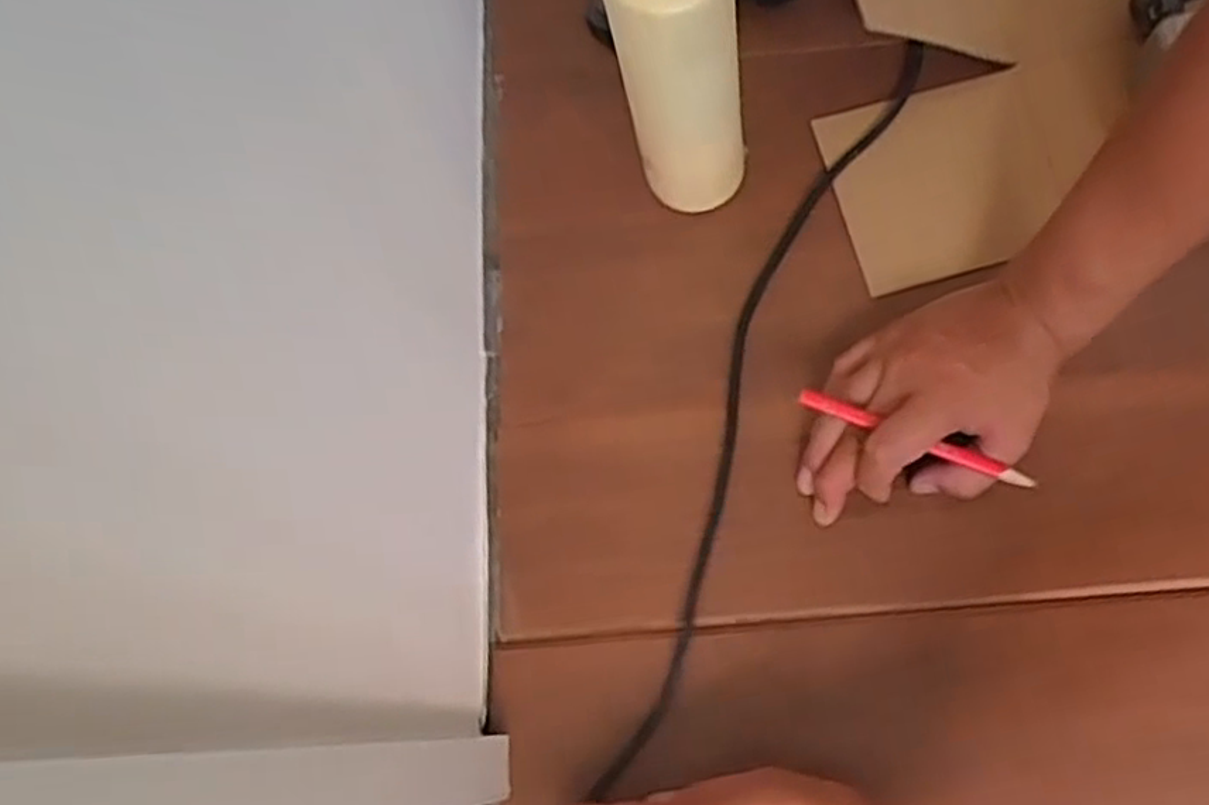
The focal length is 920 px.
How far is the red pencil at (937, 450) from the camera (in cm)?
49.9
